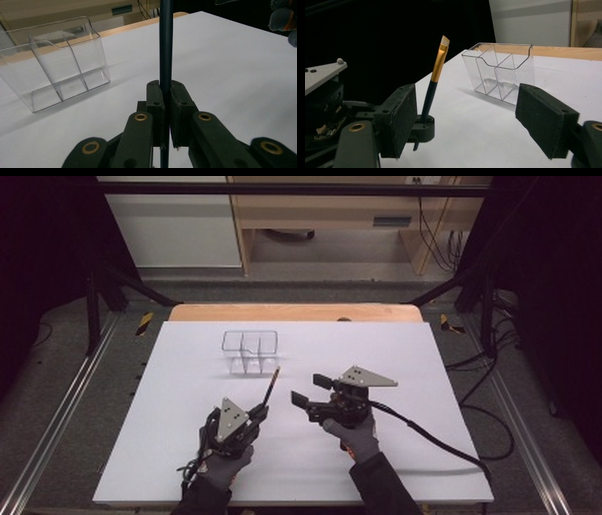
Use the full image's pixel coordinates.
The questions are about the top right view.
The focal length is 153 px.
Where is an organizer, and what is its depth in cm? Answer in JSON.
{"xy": [500, 70], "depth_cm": 26.5}
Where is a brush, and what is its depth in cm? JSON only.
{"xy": [436, 73], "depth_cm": 13.6}
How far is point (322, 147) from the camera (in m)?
0.134
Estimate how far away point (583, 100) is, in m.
0.252
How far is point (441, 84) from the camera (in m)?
0.461
